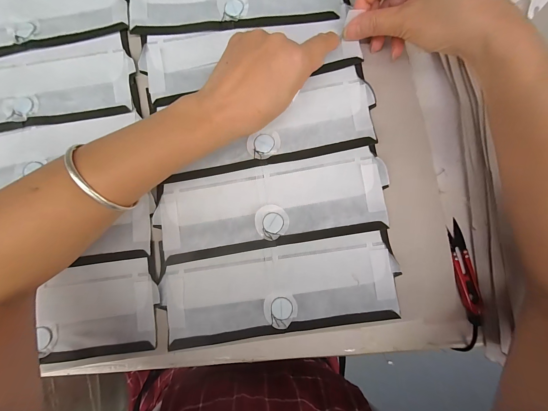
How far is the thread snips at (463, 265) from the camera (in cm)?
26.0
